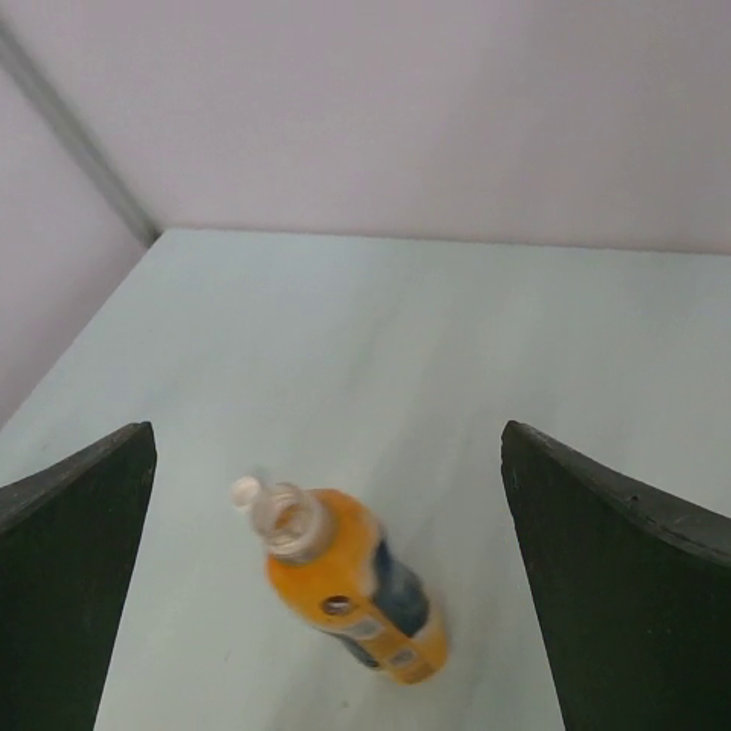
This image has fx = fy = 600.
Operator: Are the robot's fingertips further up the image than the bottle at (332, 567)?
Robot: yes
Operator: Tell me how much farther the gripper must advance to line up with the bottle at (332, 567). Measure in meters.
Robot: 0.020
